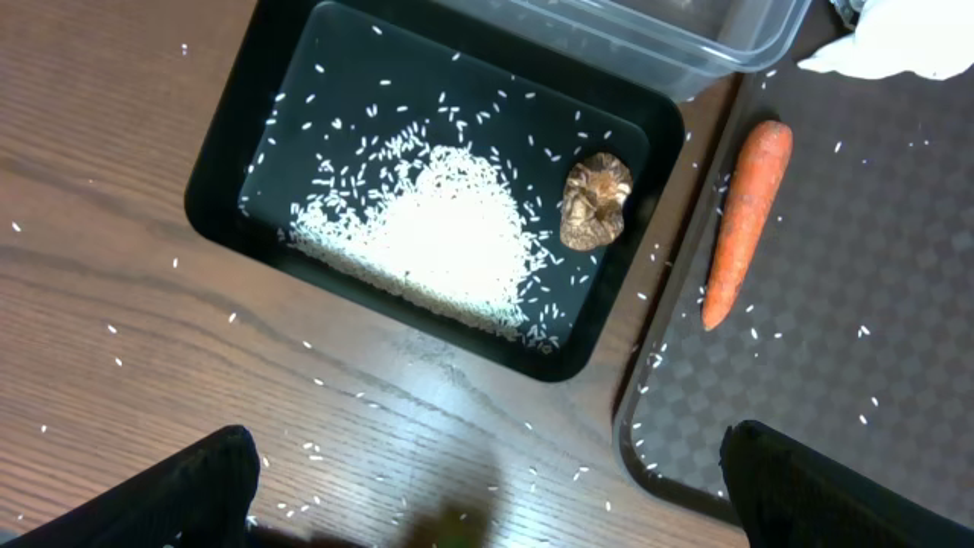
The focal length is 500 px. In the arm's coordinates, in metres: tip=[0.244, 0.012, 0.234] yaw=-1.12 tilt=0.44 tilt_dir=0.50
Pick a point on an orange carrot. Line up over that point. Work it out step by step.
Orange carrot: pixel (766, 151)
Where the gripper would land: (496, 317)
Offset right in the image ≈ 0.165 m
Offset up in the image ≈ 0.108 m
Image right, in the arm's axes = (cos(yaw), sin(yaw)) = (cos(-1.12), sin(-1.12)) = (0.436, -0.900)
Image up, in the arm's axes = (-sin(yaw), cos(yaw)) = (0.900, 0.436)
Move = offset right × image right + offset up × image up = 0.165 × (0.436, -0.900) + 0.108 × (0.900, 0.436) = (0.169, -0.101) m
Goal = tip + move = (0.244, 0.012) + (0.169, -0.101) = (0.413, -0.089) m
Length of the move = √(0.169² + (-0.101)²) = 0.197 m
Already lined up (within 0.02 m)? 0.197 ≥ 0.02, so no
